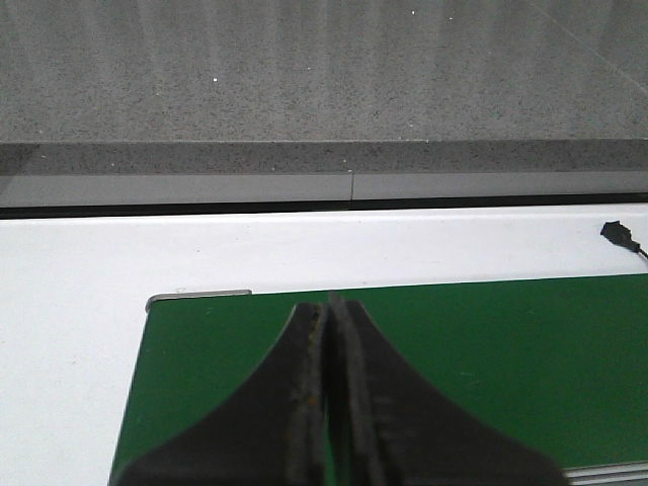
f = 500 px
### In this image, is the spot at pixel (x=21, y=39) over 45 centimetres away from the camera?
yes

